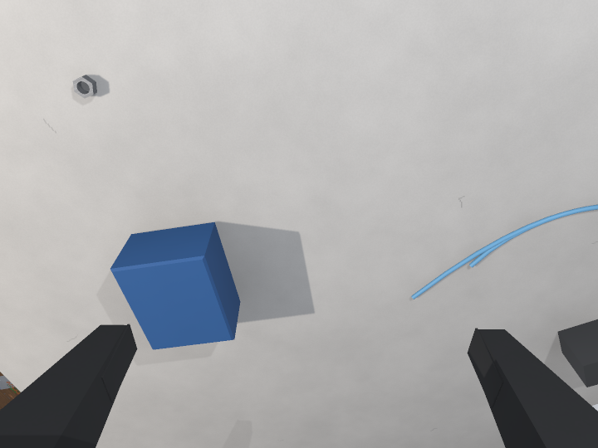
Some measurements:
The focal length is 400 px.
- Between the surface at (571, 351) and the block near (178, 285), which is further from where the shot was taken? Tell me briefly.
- The farther one is the surface at (571, 351).
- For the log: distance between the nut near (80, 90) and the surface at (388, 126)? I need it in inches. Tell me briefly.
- My estimate is 7 in.
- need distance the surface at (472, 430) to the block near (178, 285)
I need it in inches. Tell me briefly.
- Somewhere around 13 in.
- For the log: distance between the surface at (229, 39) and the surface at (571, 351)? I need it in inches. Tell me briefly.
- Close to 13 in.
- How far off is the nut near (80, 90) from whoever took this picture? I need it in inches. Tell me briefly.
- Maybe 8 in.
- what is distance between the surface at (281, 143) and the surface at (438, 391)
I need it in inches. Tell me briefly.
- Just about 11 in.
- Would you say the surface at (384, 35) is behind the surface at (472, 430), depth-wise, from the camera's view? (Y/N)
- N
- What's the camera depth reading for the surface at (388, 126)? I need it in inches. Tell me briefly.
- Around 9 in.
